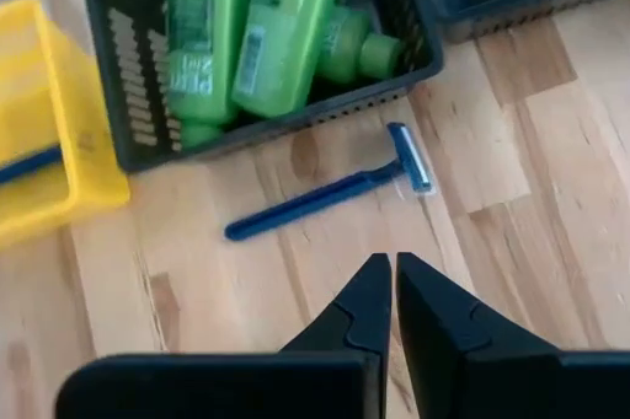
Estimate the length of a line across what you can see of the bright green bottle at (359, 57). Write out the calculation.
Real size ≈ 3.2 cm
Opposite edges: (354, 80), (369, 18)
Size in pixels = √((369 - 354)² + (80 - 18)²) = 64 px
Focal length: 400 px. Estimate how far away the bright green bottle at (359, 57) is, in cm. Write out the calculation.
Distance = focal length × real size / size in pixels = 400 × 3.2 / 64 = 20.0 cm
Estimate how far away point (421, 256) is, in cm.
21.1
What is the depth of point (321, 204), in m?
0.215
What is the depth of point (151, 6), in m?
0.220
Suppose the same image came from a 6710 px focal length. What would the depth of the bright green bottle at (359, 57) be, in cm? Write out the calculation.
Distance = focal length × real size / size in pixels = 6710 × 3.2 / 64 = 335.5 cm
